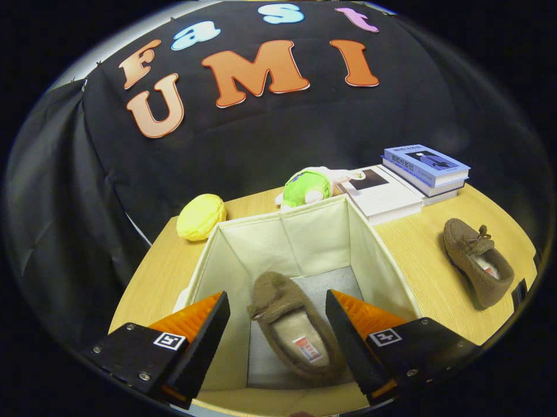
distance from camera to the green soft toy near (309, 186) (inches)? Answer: 16.9 inches
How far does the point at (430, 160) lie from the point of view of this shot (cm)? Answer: 39.2 centimeters
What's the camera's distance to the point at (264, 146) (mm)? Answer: 696 millimeters
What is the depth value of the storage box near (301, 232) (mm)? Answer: 267 millimeters
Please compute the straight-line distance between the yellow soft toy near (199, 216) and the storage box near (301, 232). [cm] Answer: 36.0 centimeters
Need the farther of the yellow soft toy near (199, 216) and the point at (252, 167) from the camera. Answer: the point at (252, 167)
